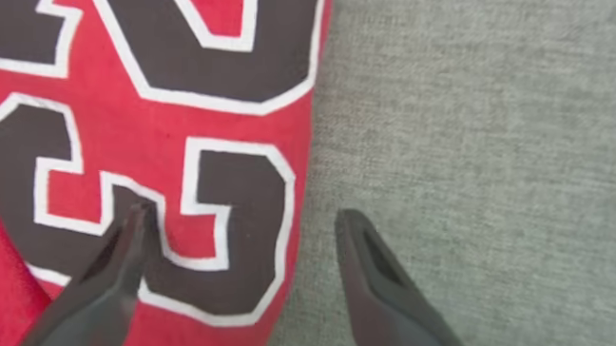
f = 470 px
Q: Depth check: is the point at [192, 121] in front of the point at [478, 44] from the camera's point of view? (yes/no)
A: Yes
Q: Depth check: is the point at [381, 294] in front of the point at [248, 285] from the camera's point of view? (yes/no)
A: Yes
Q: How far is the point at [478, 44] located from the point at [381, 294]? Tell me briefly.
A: 6.7 centimetres or so.
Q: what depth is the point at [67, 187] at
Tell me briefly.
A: Roughly 10.3 centimetres from the viewpoint.
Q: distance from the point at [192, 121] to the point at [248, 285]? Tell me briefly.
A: Around 3.9 centimetres, point to point.
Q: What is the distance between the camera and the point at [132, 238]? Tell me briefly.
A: It's about 8.9 centimetres away.
